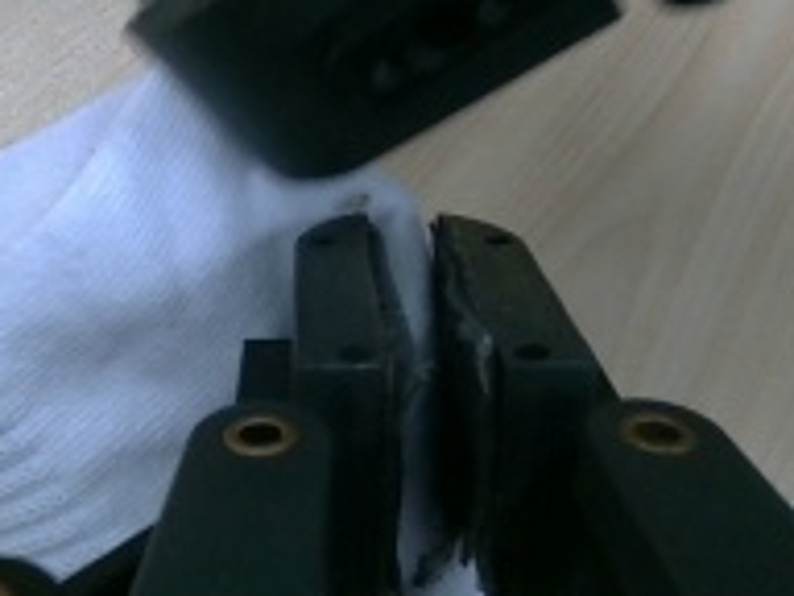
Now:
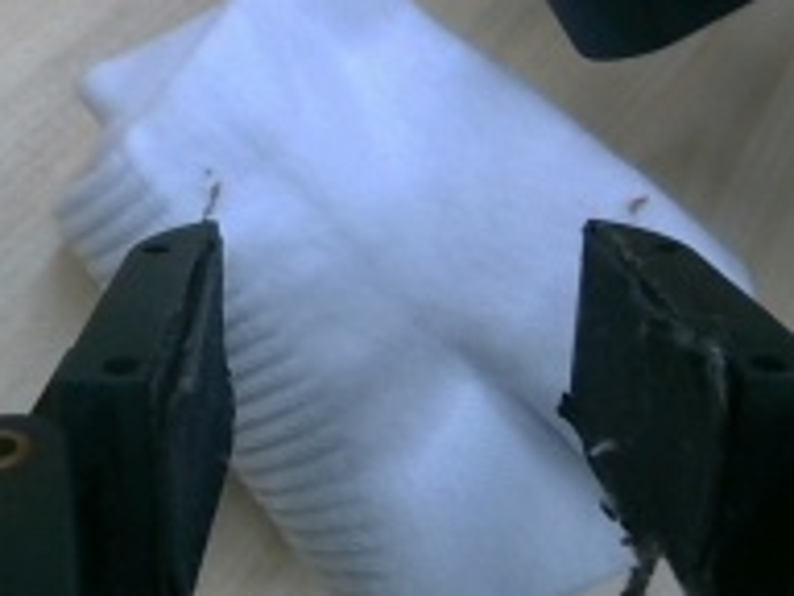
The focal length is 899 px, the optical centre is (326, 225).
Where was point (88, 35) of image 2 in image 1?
out of view
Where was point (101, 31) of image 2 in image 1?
out of view
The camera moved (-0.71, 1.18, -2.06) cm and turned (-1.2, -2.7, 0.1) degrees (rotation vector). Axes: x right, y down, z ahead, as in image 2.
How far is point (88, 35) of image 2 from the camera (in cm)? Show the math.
Same point in image 1: out of view, so can't triangulate
Depth ≈ 15.8 cm
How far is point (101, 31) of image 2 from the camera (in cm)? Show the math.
Same point in image 1: out of view, so can't triangulate
Depth ≈ 15.9 cm
